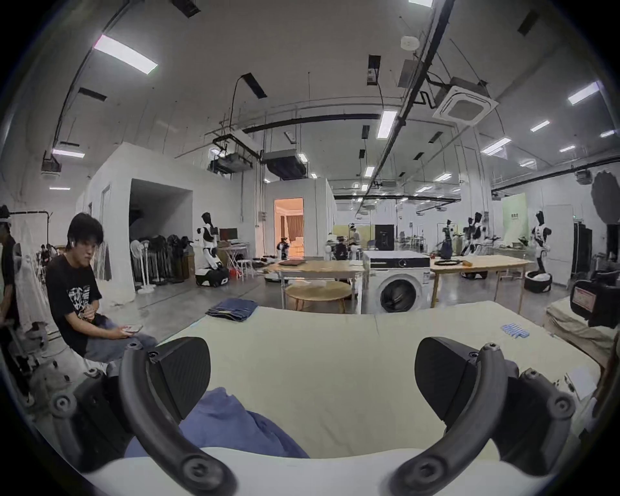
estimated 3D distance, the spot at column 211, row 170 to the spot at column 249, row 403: 6.6 m
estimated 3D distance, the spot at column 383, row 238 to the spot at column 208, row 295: 7.1 m
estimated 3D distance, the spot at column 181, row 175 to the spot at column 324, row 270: 4.7 m
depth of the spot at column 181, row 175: 3.8 m
